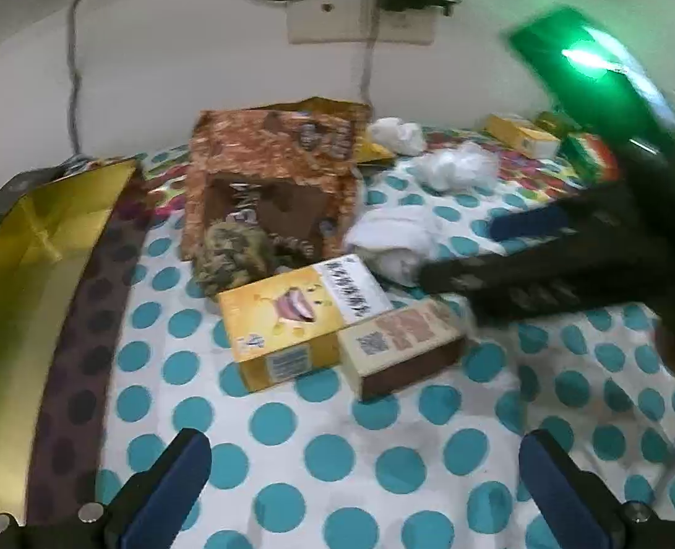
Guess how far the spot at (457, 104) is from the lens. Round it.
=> 18 in.
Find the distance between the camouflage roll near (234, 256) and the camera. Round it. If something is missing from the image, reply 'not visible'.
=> 8 in.
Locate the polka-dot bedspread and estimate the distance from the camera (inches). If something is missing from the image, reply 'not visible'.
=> (346, 516), 6 in
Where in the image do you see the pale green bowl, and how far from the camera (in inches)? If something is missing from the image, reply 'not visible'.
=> not visible
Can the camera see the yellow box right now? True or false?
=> True.
